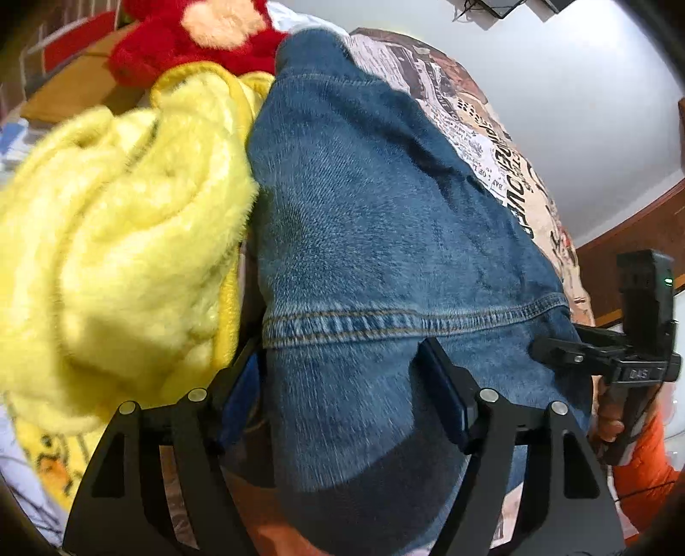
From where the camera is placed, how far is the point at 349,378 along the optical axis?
0.268 ft

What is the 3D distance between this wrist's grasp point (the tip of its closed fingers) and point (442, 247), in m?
0.073

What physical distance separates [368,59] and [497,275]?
0.427m

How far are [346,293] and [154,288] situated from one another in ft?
0.235

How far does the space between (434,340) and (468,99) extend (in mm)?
624

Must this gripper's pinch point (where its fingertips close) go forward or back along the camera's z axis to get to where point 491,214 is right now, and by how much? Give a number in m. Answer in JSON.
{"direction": "forward", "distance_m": 0.044}

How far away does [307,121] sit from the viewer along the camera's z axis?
0.376 feet

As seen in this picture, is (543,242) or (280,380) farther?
(543,242)

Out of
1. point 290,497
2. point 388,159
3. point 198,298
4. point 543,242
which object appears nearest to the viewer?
point 290,497

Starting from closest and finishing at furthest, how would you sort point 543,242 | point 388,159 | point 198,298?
point 198,298 → point 388,159 → point 543,242

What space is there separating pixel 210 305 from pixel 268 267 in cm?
3.6

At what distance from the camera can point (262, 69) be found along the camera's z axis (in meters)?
0.266

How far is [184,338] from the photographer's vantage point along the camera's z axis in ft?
0.307

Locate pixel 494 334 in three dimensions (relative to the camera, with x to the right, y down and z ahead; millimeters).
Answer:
(89, 35, 134)

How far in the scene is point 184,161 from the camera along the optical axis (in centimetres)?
8.9

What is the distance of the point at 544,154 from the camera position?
1.203 m

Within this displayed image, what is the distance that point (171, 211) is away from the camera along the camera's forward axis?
0.268ft

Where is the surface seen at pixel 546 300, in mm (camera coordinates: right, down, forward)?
(151, 18, 152)

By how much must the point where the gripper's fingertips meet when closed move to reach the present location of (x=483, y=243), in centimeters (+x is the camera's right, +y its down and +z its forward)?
(9.6, -5.7, 3.2)

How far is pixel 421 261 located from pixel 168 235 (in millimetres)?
108

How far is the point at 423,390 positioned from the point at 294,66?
0.185 meters

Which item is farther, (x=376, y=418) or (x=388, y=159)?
(x=388, y=159)

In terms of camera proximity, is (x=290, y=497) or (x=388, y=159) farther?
(x=388, y=159)

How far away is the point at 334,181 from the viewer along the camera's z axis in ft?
0.352

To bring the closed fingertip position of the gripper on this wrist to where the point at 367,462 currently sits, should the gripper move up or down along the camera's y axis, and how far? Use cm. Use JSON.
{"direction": "down", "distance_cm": 2.8}

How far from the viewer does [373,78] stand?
0.444ft

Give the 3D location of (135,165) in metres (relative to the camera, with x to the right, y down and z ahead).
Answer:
(-0.092, -0.049, 0.082)
